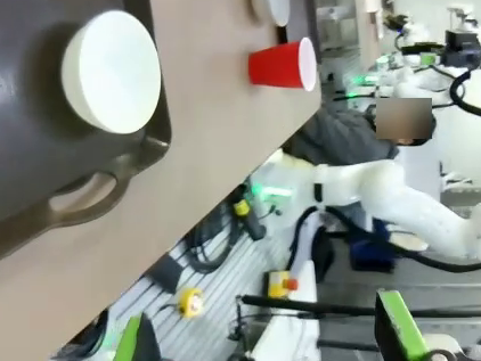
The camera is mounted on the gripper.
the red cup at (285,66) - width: 8 cm.
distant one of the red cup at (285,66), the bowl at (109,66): The red cup.
